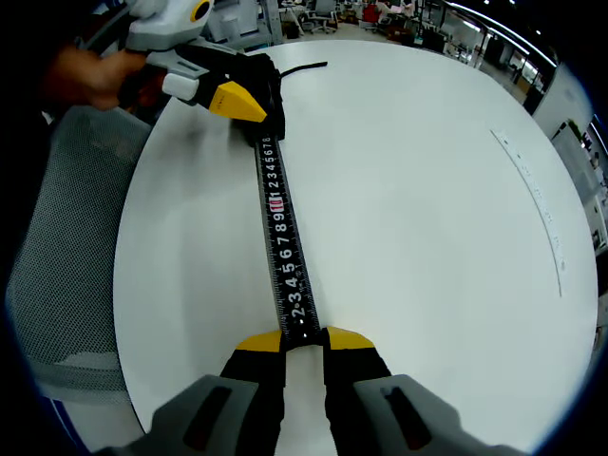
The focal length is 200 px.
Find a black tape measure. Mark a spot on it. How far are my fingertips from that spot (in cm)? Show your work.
Where the fingertips would meet: at (312, 326), depth ≈ 12.5 cm
Black tape measure: at (298, 320), depth ≈ 11.0 cm
Ahead = object depth - fingertip depth = 11.0 - 12.5 = -1.5 cm
Right of the fingertips ≈ -0.9 cm
Down from the fingertips ≈ -1.2 cm
Total distance = √(ahead² + right² + down²) = √((-1.5)² + (-0.9)² + (-1.2)²) = 2.1 cm
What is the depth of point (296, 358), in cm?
11.8
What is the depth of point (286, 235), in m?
0.13
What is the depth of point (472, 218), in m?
0.14
